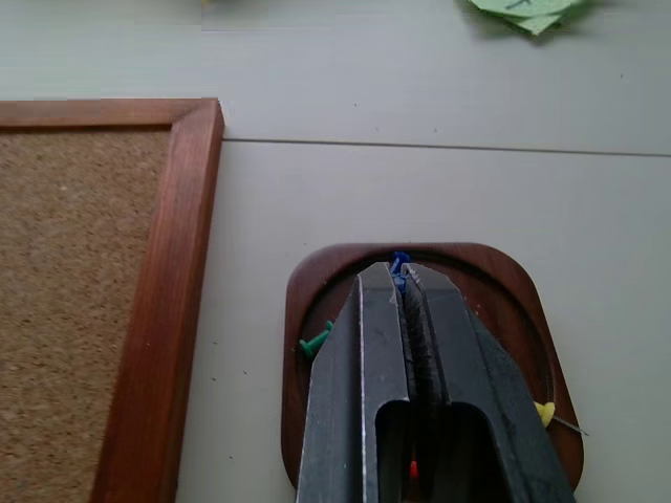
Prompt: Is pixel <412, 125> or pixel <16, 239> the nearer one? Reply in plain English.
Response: Pixel <16, 239>, it seems.

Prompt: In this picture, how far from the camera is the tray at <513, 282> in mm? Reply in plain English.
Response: 152 millimeters.

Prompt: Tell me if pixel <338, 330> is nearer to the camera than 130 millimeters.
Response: yes

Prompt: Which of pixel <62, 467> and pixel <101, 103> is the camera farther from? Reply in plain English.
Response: Pixel <101, 103> is further away.

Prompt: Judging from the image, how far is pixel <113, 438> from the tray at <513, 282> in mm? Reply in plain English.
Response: That's roughly 142 millimeters.

